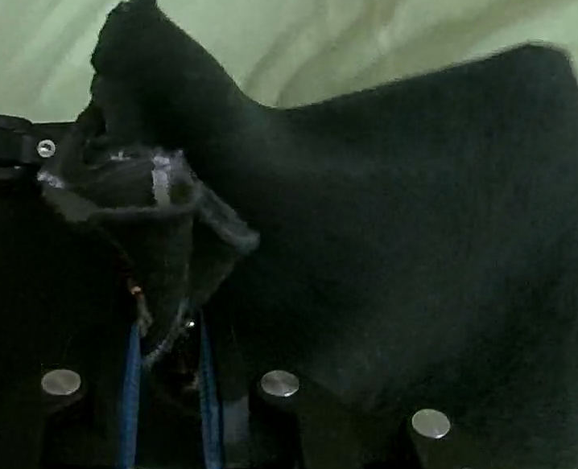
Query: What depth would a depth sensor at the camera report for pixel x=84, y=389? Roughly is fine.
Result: About 0.08 m
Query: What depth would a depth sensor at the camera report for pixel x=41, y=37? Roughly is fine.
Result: About 0.33 m
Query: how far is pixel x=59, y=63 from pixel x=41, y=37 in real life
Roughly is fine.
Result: About 0.04 m
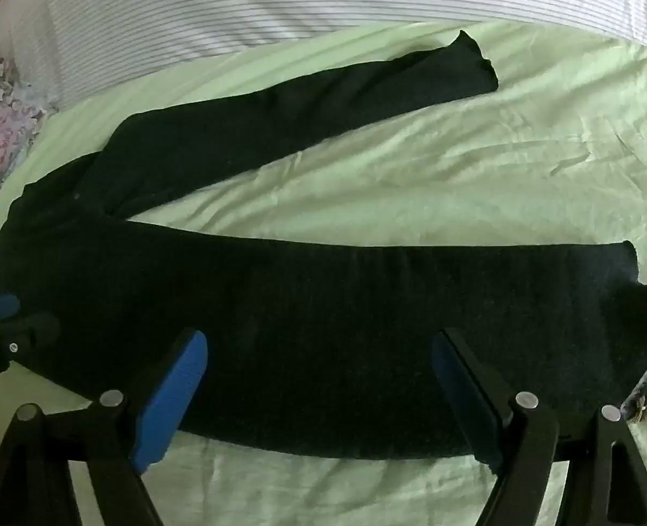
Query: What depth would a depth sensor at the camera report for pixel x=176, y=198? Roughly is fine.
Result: About 0.28 m
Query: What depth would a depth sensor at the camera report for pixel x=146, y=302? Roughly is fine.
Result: About 0.19 m
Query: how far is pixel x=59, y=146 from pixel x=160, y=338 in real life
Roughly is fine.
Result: About 0.45 m
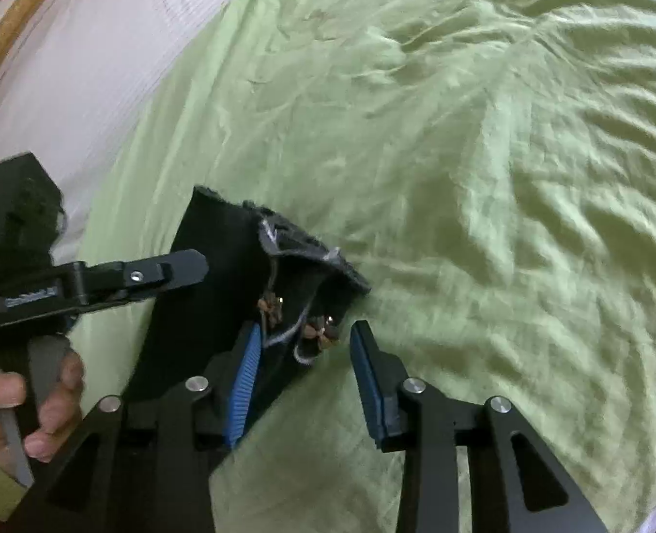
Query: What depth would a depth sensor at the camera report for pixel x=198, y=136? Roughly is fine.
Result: About 0.29 m
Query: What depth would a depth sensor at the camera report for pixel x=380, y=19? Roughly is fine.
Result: About 0.20 m
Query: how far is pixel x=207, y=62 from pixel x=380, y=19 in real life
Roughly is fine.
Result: About 0.27 m
